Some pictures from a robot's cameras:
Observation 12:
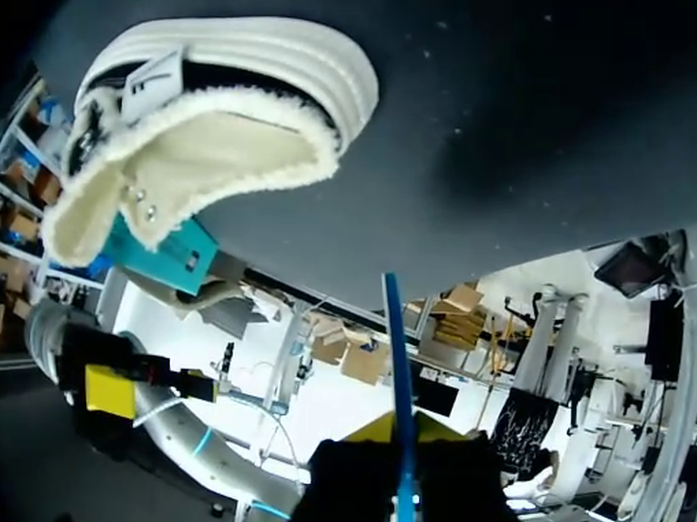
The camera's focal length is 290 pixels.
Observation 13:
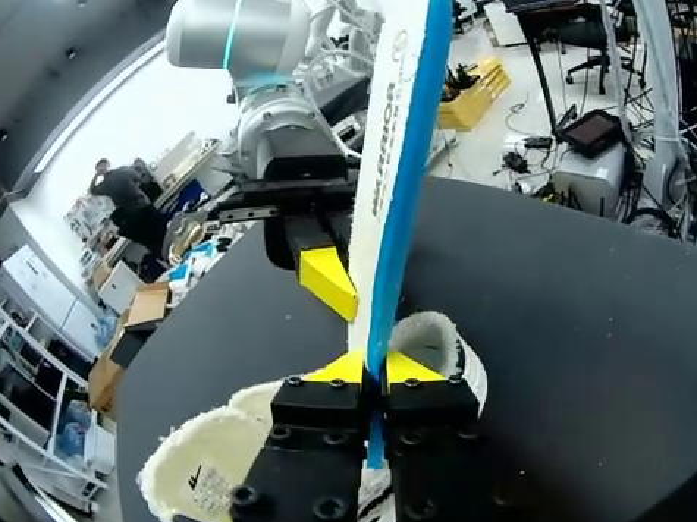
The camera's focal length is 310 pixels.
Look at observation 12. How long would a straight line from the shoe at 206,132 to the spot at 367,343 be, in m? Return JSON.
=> {"result_m": 1.64}
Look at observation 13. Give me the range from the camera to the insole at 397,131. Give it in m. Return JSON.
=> {"result_m": 0.07}
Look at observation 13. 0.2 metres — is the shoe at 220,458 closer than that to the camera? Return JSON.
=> {"result": true}
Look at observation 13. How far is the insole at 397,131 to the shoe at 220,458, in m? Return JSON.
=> {"result_m": 0.16}
